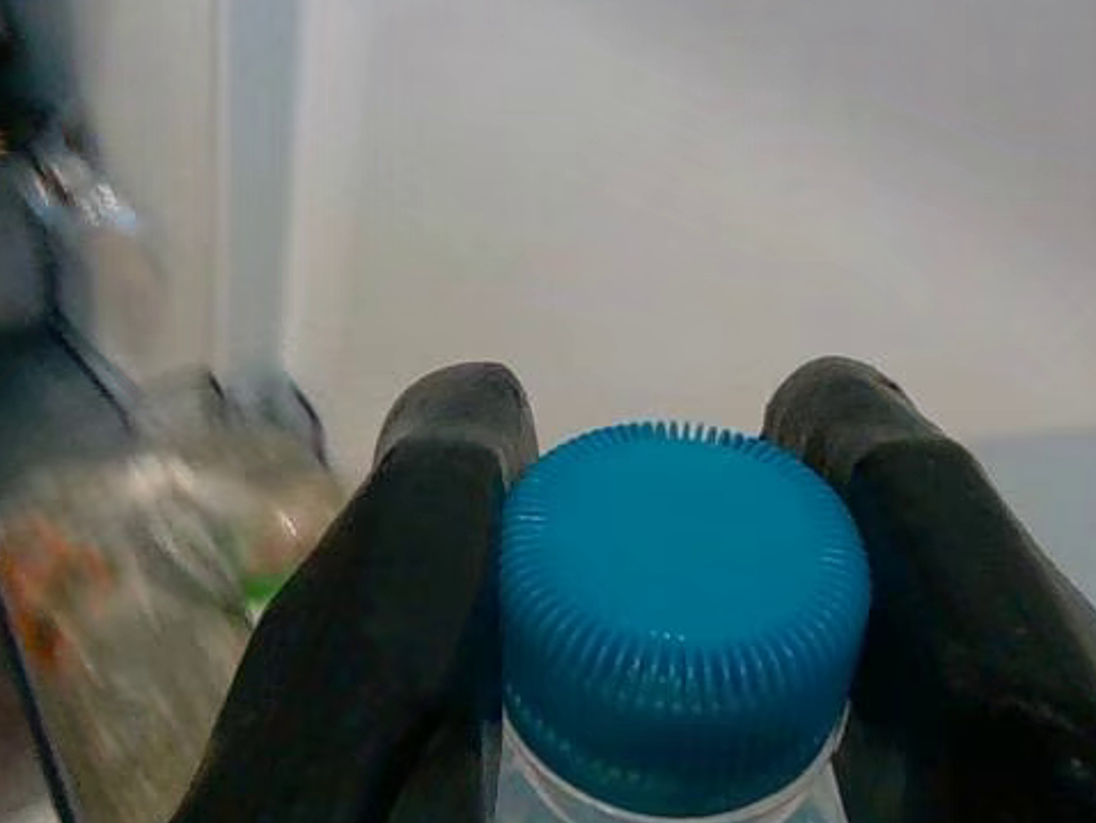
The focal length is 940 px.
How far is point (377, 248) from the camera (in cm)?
31.7
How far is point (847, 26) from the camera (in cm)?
19.9
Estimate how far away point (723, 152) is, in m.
0.226
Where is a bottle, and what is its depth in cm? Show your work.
Position in the image: (684, 581)
Endpoints: (504, 662), (853, 667)
Apparent span = √((853 - 504)² + (667 - 662)²) = 349 px
Real span ≈ 2.5 cm
Distance = focal length · real span / apparent span = 940 · 2.5 / 349 = 6.7 cm
